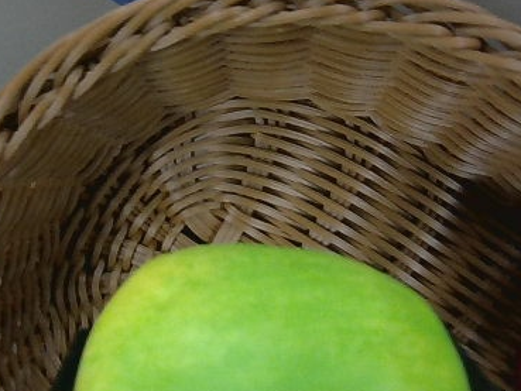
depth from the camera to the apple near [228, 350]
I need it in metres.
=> 0.139 metres
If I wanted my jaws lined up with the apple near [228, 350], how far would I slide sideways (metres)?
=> 0.008 metres to the left
